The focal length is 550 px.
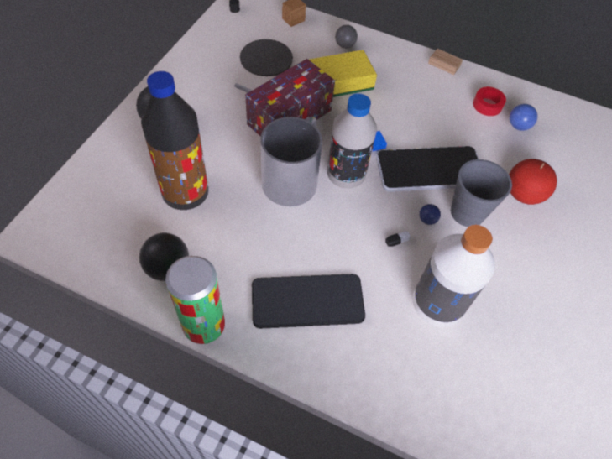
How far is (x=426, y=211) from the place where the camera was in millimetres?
769

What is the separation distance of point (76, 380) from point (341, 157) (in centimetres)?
46.3

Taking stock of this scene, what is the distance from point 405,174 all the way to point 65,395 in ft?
1.768

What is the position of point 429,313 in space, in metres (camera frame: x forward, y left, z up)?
(0.688, -0.154, -0.105)

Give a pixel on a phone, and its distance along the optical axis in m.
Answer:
(422, 167), 0.836 m

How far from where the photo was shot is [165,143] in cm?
66.1

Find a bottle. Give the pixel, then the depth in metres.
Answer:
(454, 276), 0.608 metres

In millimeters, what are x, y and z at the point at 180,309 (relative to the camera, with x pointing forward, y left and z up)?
(593, 136, -86)

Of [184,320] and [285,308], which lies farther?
[285,308]

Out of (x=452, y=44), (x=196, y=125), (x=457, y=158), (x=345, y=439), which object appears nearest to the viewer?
(x=196, y=125)

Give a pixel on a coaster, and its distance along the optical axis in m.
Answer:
(266,57), 0.956 m

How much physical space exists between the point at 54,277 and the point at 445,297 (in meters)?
0.496

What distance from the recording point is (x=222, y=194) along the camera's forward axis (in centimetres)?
80.0

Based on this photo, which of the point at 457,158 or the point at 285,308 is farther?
the point at 457,158

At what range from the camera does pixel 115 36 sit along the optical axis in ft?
6.324

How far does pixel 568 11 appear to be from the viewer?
214.2 centimetres

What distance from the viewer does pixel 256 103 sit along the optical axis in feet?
2.656

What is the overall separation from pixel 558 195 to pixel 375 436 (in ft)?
1.519

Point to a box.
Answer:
[290, 96]

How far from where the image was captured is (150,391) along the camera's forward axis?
421 millimetres

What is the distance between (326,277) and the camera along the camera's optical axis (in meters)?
0.726
